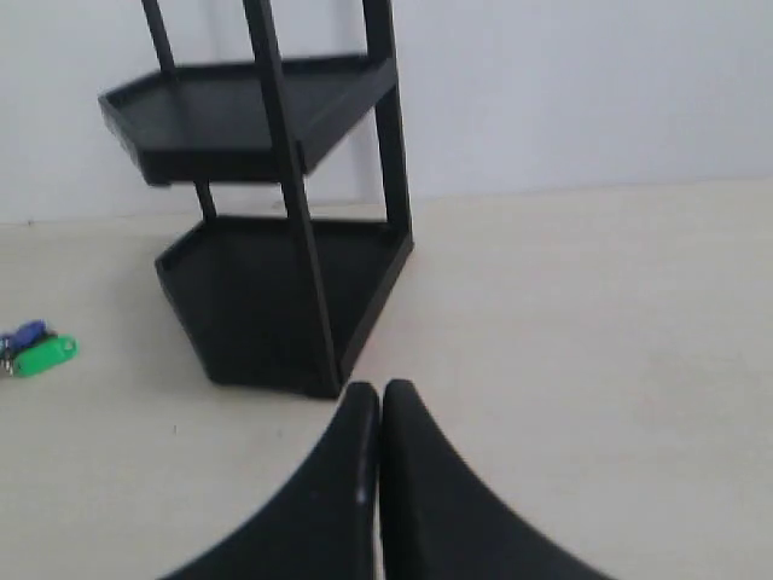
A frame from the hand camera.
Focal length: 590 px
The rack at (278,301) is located 15.9 in from the end effector's fingertips.
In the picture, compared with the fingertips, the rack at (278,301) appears higher.
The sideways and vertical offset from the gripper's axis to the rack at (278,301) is 3.4 in left and 5.4 in down.
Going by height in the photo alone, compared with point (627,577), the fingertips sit higher.
